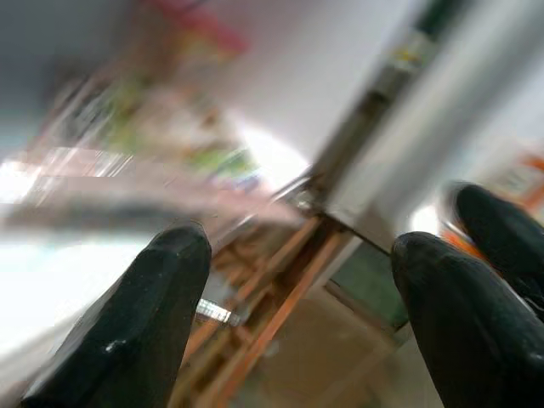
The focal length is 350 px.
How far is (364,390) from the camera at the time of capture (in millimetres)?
971

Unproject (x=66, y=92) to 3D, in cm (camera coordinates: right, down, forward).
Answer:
(-13.6, -7.4, 22.4)

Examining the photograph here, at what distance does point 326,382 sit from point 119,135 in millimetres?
926

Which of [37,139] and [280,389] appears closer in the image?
[37,139]

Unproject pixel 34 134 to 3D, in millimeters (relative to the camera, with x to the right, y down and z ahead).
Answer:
(-130, -38, 184)

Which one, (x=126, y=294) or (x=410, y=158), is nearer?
(x=126, y=294)

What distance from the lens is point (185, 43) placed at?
309mm

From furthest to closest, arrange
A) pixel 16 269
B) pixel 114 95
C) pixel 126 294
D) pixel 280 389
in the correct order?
pixel 280 389
pixel 114 95
pixel 16 269
pixel 126 294

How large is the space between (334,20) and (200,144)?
0.17m

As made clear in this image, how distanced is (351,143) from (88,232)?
0.25m

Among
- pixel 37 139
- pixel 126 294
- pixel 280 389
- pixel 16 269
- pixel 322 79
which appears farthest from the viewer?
pixel 280 389

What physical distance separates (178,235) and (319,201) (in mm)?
296

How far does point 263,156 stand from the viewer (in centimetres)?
32.1

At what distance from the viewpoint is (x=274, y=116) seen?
35.3cm

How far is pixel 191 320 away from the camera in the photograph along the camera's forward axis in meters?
0.09

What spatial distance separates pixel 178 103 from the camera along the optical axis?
0.30m

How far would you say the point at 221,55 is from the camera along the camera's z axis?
34.4 cm

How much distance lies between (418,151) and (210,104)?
0.19 metres

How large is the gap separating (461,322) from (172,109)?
0.892 ft

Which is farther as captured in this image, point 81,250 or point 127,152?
point 127,152

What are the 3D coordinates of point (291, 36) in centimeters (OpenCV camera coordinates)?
(1.7, -15.8, 32.2)

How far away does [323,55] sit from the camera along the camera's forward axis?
1.050 feet

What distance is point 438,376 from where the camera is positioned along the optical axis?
0.244ft
